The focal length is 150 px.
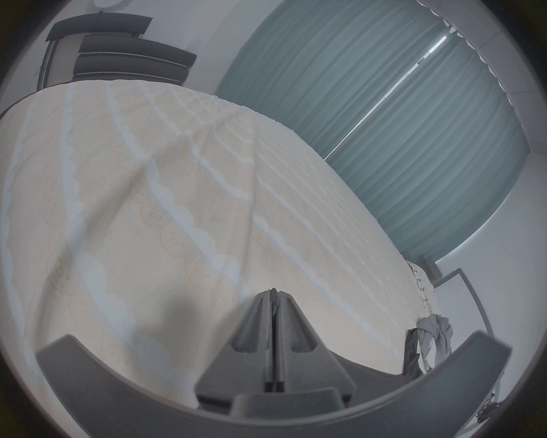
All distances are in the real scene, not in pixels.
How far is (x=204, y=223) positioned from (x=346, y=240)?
0.978ft

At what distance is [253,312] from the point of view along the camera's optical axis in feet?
0.229

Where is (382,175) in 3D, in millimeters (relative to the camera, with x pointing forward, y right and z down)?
(1130, 995, -396)

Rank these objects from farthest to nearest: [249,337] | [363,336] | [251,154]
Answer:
[251,154] > [363,336] > [249,337]

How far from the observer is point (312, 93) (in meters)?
1.123

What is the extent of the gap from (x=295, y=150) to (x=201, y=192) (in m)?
0.515

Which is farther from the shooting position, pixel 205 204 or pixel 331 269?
pixel 331 269

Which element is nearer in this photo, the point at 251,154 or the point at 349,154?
the point at 251,154

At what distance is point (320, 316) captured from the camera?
0.141m

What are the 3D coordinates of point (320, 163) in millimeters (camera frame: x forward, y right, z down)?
(779, 266, -314)

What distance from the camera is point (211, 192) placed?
151 mm

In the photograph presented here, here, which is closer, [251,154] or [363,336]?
[363,336]

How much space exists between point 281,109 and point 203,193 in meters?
1.632

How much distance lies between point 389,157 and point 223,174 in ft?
4.847

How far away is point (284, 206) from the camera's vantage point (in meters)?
0.229

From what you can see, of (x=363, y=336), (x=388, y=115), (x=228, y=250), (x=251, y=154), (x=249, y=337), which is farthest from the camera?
(x=388, y=115)

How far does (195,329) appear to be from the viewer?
0.072 metres

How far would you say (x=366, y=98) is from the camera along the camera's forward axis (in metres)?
0.933

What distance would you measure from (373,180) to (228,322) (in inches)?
59.81

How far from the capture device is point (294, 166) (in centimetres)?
40.3

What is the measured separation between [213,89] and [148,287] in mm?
2579

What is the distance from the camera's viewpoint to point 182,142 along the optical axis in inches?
6.41

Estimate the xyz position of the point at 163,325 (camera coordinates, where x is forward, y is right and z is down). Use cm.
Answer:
(6.3, -6.4, 6.3)
